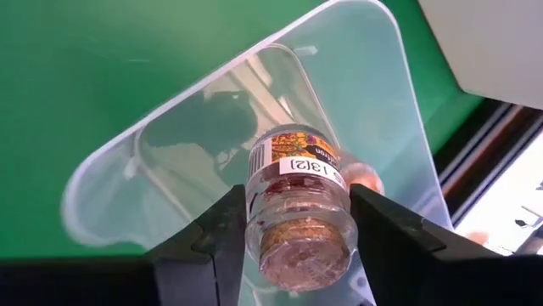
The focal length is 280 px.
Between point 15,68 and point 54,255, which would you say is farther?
point 54,255

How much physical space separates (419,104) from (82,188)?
0.251 metres

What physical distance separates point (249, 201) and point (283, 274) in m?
0.026

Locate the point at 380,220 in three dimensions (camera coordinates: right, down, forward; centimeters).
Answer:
(3.2, 2.0, 7.9)

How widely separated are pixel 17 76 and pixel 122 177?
0.071 metres

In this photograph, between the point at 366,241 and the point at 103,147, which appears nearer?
the point at 366,241

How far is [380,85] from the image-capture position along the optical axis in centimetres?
21.1

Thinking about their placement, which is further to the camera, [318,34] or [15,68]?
[318,34]

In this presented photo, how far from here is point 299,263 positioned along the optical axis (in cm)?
8.3

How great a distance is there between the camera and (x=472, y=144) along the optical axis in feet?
0.788

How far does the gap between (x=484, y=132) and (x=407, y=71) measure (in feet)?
0.319

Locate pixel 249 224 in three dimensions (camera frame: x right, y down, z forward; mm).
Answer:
(-7, 24, 91)

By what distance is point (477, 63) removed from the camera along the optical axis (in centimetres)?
19.9

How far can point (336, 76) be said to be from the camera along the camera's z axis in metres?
0.196

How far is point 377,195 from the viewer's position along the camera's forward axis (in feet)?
0.309

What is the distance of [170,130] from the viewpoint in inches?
6.57

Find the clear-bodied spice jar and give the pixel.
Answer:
(297, 208)

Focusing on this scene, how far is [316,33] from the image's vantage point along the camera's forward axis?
0.603 ft
